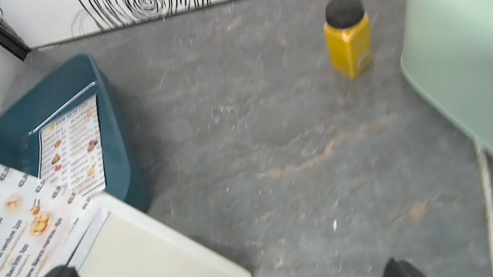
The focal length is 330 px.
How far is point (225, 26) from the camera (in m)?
0.61
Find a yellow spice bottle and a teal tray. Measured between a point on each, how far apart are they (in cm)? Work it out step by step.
Yellow spice bottle: at (346, 17), depth ~ 38.2 cm
Teal tray: at (10, 144), depth ~ 63.9 cm
Difference in the image plane ~ 59.0 cm
Depth difference = 63.9 - 38.2 = 25.7 cm
Distance = sqrt(difference in the image plane**2 + depth difference**2) = sqrt(59.0**2 + 25.7**2) = 64.4 cm
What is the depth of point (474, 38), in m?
0.27
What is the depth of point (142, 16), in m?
0.77
